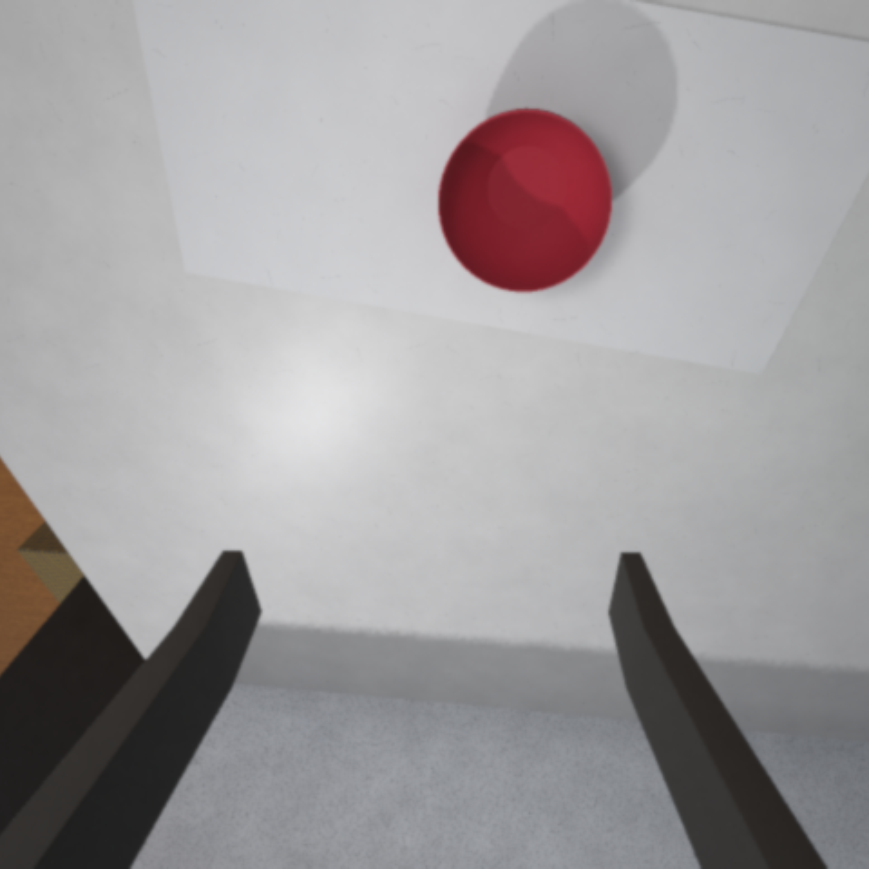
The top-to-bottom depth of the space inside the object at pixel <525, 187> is 6 centimetres.
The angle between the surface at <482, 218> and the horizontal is 41°.
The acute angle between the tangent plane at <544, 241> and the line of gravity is 48°.
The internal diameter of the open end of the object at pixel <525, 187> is 13 centimetres.
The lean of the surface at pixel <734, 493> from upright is 90°.
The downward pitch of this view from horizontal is 51°.
